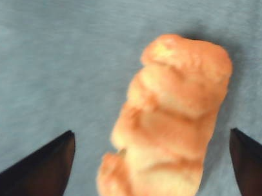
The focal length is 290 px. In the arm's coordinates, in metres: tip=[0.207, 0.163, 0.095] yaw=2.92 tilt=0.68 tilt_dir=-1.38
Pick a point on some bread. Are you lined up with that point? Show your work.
Bread: pixel (166, 129)
Going straight down, the gripper lands at: (173, 140)
Offset right in the picture ≈ -0.004 m
Offset up in the picture ≈ 0.006 m
Picture right, in the arm's axes = (cos(yaw), sin(yaw)) = (cos(2.92), sin(2.92)) = (-0.976, 0.220)
Picture up, in the arm's axes = (-sin(yaw), cos(yaw)) = (-0.220, -0.976)
Move = offset right * picture right + offset up * picture up = -0.004 * (-0.976, 0.220) + 0.006 * (-0.220, -0.976) = (0.003, -0.007) m
Goal = tip + move = (0.207, 0.163) + (0.003, -0.007) = (0.210, 0.156) m
Length of the move = sqrt(0.003^2 + (-0.007)^2) = 0.008 m
Lined up (within 0.02 m)? 0.008 < 0.02, so yes
